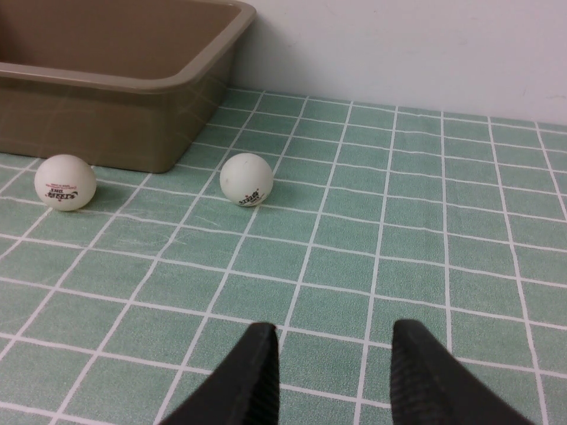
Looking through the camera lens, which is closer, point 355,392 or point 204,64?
point 355,392

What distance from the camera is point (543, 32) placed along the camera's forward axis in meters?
0.506

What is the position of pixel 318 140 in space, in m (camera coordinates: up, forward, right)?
(0.069, 0.510, 0.034)

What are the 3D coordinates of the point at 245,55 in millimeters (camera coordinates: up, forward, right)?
(168, 581, -40)

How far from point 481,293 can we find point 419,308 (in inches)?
1.84

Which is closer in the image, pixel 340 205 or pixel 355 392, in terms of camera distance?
pixel 355 392

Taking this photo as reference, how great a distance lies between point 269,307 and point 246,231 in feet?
0.257

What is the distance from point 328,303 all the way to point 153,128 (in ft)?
0.622

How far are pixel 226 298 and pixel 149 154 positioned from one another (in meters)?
0.155

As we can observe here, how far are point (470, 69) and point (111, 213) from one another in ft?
1.231

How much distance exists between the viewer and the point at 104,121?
41.3 cm

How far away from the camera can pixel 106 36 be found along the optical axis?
0.577 metres

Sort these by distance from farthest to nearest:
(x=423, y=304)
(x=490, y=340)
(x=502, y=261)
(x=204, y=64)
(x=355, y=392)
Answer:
(x=204, y=64)
(x=502, y=261)
(x=423, y=304)
(x=490, y=340)
(x=355, y=392)

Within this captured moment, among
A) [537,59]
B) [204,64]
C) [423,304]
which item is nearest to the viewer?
[423,304]

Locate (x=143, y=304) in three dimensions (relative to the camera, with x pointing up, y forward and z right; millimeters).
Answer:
(-56, 330, -84)

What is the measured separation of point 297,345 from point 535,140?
35.8 centimetres

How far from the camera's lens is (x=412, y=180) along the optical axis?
1.489 feet

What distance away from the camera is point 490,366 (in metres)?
0.297

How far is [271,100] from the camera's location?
1.893 feet

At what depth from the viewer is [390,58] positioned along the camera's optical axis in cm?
55.1

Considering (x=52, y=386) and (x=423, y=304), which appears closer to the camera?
(x=52, y=386)

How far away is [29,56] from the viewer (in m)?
0.606

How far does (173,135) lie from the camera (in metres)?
0.432
